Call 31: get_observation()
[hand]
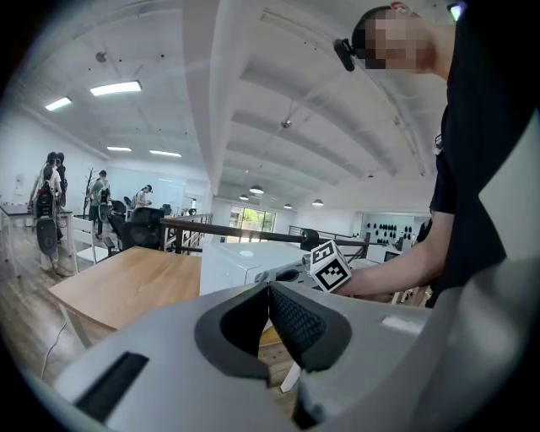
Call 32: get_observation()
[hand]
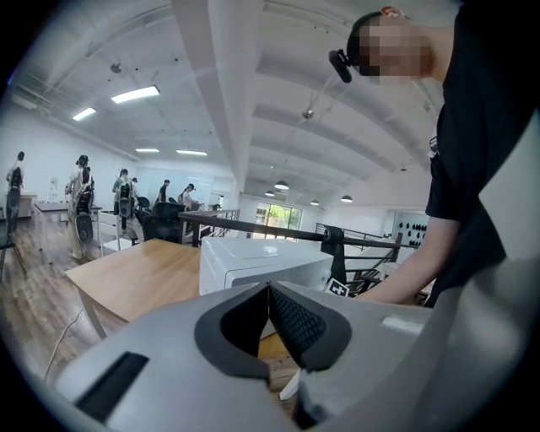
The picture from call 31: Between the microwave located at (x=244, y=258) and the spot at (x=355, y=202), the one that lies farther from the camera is the spot at (x=355, y=202).
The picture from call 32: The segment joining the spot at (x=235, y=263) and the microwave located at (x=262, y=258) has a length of 0.3 feet.
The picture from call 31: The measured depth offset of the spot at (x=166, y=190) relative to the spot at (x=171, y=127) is 4.2 feet.
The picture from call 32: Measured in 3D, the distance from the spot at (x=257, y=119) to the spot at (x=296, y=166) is 9.1 feet.
